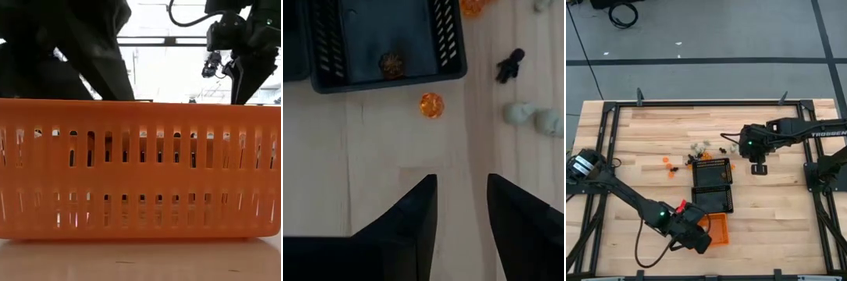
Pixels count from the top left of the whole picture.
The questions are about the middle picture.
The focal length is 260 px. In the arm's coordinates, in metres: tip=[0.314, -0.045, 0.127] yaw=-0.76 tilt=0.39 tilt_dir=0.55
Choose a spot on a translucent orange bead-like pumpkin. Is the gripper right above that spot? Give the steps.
Translucent orange bead-like pumpkin: at (430, 105)
Spot straight below the gripper: (432, 164)
Gap right in the image ≈ -0.003 m
Gap up in the image ≈ 0.054 m
Image right, in the arm's axes = (cos(yaw), sin(yaw)) = (cos(-0.76), sin(-0.76)) = (0.725, -0.689)
Image up, in the arm's axes = (-sin(yaw), cos(yaw)) = (0.689, 0.725)
Move = gap right · image right + gap up · image up = -0.003 · (0.725, -0.689) + 0.054 · (0.689, 0.725) = (0.035, 0.041) m
Goal = tip + move = (0.314, -0.045) + (0.035, 0.041) = (0.349, -0.004) m
Length of the move = √(0.035² + 0.041²) = 0.054 m
Lined up (within 0.02 m)? 0.054 ≥ 0.02, so no
